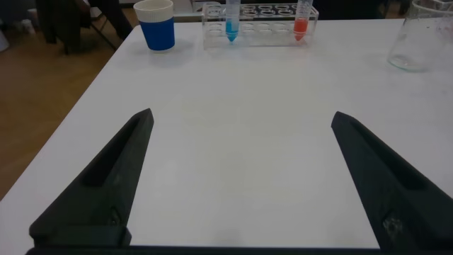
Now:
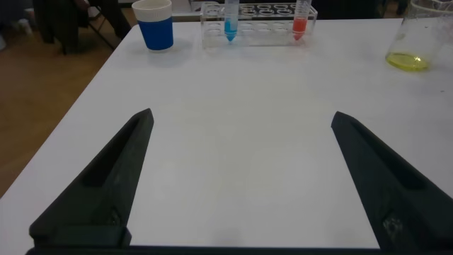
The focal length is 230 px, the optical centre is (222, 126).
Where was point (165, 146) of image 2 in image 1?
[166, 146]
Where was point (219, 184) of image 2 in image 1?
[220, 184]
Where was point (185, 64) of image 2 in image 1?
[187, 64]
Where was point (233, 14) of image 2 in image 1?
[235, 15]
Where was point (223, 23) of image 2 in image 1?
[224, 23]
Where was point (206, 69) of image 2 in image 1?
[207, 69]
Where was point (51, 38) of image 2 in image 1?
[53, 38]
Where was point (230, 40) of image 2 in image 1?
[231, 40]
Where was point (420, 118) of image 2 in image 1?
[421, 119]
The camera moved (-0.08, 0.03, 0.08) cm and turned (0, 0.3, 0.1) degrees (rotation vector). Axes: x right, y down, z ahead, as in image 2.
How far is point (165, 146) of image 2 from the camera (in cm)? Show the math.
In image 1: (166, 146)
Lens distortion: small
Without the rotation = (166, 146) rotated by (0, -0.3, -0.1) degrees = (165, 146)
Parallax in x = 165 - 165 = 0 px, too small to triangulate
Estimated depth ≈ 30.2 cm
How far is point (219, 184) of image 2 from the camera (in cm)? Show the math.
In image 1: (220, 184)
Lens distortion: small
Without the rotation = (220, 184) rotated by (0, -0.3, -0.1) degrees = (219, 184)
Parallax in x = 219 - 219 = 0 px, too small to triangulate
Estimated depth ≈ 26.0 cm
